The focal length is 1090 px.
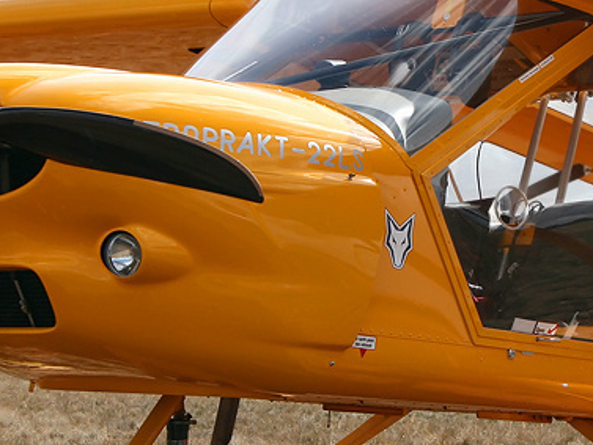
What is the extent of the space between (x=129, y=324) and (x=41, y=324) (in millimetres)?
252

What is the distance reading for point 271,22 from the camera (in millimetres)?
4530

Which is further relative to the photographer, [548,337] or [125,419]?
[125,419]

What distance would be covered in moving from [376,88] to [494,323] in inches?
39.8

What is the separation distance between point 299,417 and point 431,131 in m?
12.1

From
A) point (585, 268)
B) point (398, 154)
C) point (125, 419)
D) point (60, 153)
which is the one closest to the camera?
point (60, 153)

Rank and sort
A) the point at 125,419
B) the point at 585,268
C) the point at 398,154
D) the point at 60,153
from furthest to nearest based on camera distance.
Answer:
the point at 125,419
the point at 585,268
the point at 398,154
the point at 60,153

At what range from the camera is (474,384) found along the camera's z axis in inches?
161

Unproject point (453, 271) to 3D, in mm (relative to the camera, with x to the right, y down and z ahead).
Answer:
(578, 180, 3988)

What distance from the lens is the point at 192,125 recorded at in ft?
10.8

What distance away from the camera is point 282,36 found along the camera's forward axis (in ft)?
14.4

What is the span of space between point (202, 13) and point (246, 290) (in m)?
3.62

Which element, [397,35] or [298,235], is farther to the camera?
[397,35]

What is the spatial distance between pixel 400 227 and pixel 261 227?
613 millimetres

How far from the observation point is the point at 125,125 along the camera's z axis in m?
3.17

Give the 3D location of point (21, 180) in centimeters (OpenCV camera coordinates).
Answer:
(-76, -12, 323)

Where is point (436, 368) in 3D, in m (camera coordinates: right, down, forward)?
(0.51, 0.53, 3.92)

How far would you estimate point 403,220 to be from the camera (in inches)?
148

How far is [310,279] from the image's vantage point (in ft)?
11.4

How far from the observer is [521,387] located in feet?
13.9

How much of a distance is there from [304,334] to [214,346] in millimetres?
292

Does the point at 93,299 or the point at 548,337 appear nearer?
the point at 93,299

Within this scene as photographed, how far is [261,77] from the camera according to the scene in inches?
164
